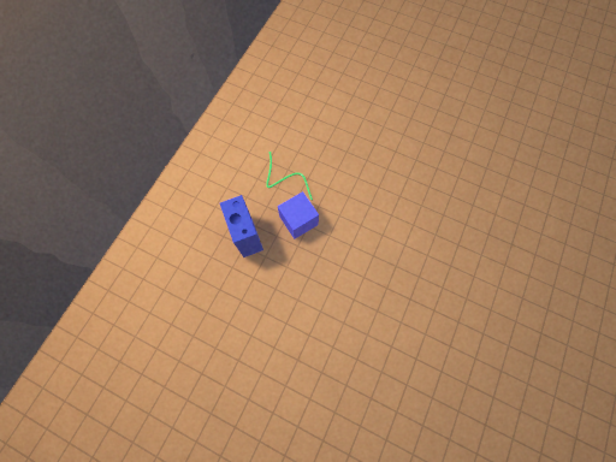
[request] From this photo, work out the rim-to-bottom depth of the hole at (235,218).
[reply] 0.01 metres.
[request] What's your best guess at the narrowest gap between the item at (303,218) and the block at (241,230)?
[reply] 0.04 metres.
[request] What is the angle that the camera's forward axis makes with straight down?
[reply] 19 deg.
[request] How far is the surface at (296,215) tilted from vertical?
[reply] 90 deg.
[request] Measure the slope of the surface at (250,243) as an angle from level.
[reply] 90 deg.
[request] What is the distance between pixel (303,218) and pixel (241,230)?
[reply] 0.09 metres.
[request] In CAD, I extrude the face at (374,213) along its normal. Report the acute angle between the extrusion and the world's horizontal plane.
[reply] 90 deg.
